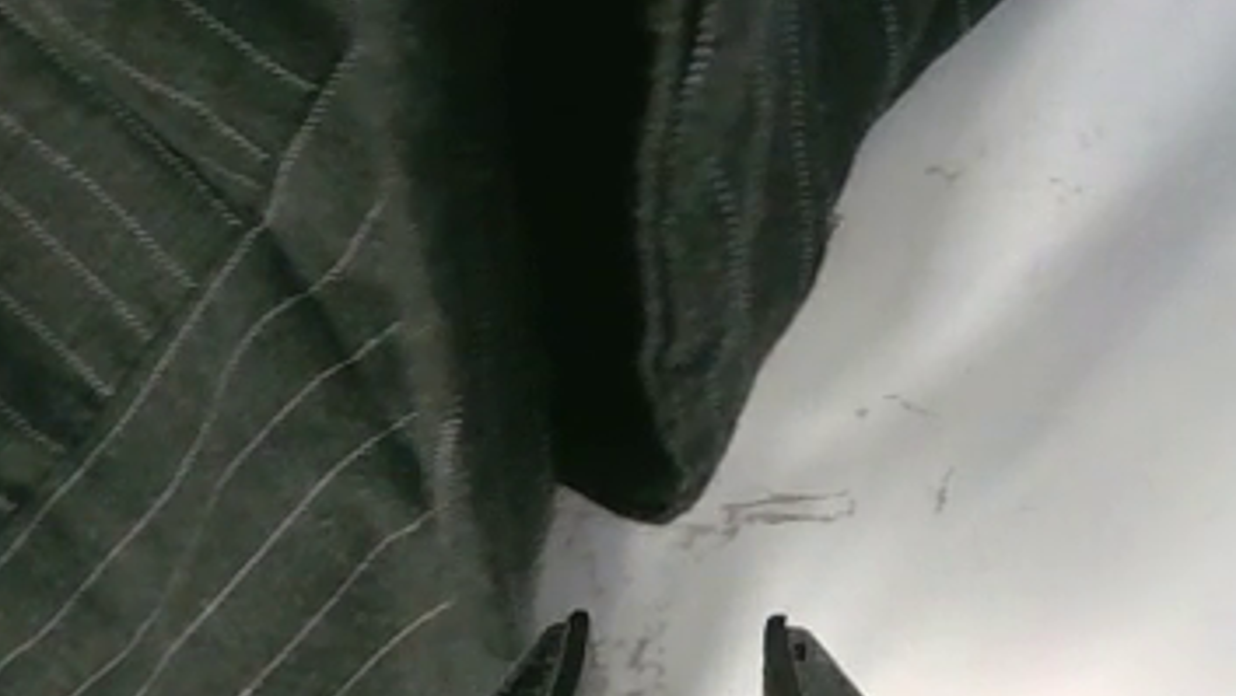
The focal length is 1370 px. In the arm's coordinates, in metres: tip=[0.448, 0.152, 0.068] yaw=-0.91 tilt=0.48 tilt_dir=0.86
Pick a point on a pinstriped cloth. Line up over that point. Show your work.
Pinstriped cloth: pixel (82, 393)
Spot straight below the gripper: (717, 468)
Offset right in the image ≈ -0.092 m
Offset up in the image ≈ 0.011 m
Image right, in the arm's axes = (cos(yaw), sin(yaw)) = (cos(-0.91), sin(-0.91)) = (0.614, -0.790)
Image up, in the arm's axes = (-sin(yaw), cos(yaw)) = (0.790, 0.614)
Move = offset right × image right + offset up × image up = -0.092 × (0.614, -0.790) + 0.011 × (0.790, 0.614) = (-0.048, 0.079) m
New position = tip + move = (0.448, 0.152) + (-0.048, 0.079) = (0.400, 0.231) m
Distance to move = √((-0.048)² + 0.079²) = 0.092 m
Already lined up (within 0.02 m)? 0.092 ≥ 0.02, so no
